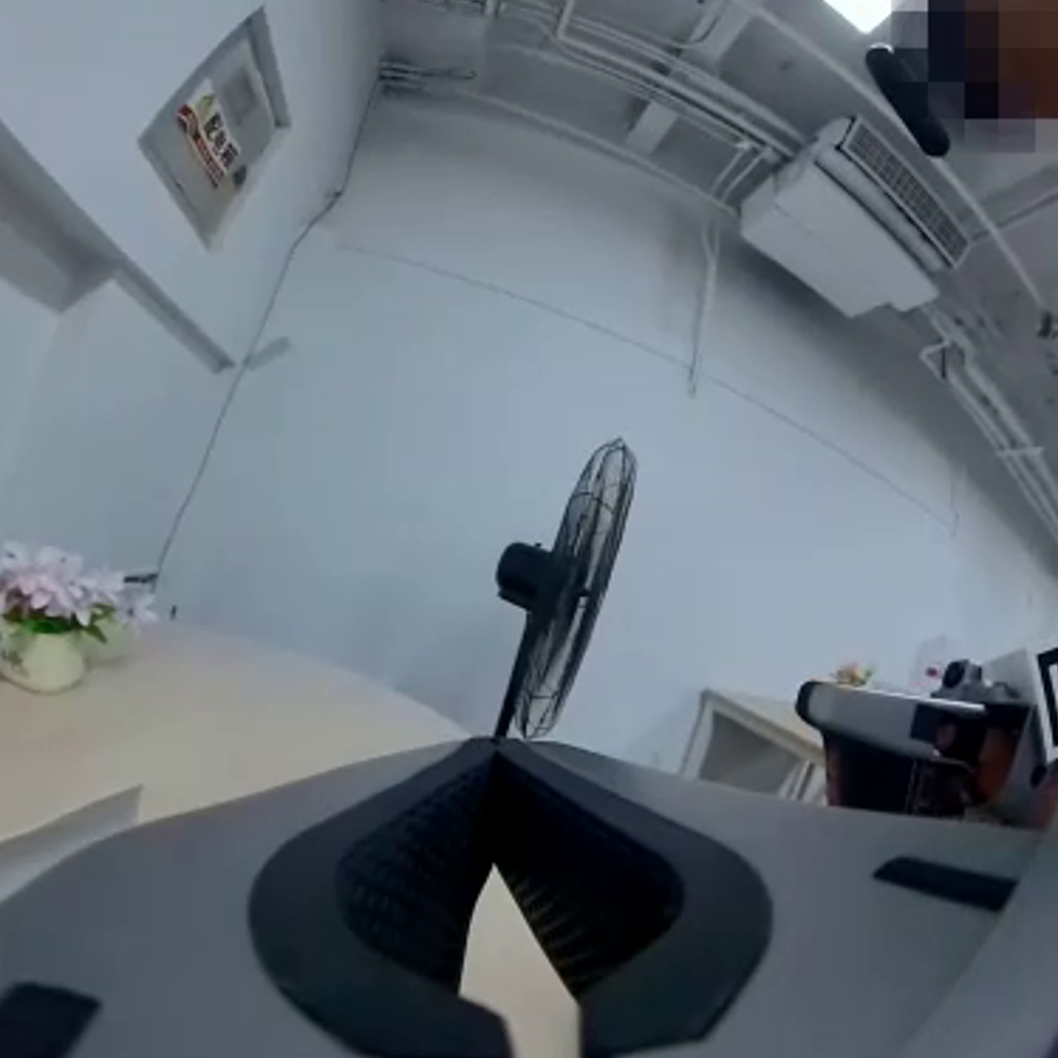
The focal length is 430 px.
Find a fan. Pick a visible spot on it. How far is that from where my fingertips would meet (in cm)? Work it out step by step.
Where the fingertips would meet: pixel (517, 721), depth ≈ 11.0 cm
Fan: pixel (561, 581), depth ≈ 107.2 cm
Forward = object depth - fingertip depth = 107.2 - 11.0 = 96.2 cm
Right of the fingertips ≈ 17.9 cm
Down from the fingertips ≈ 9.1 cm
Total distance = √(forward² + right² + down²) = √(96.2² + 17.9² + 9.1²) = 98.3 cm
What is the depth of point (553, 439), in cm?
170.1
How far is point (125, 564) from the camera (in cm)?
112.0
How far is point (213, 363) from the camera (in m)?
1.330
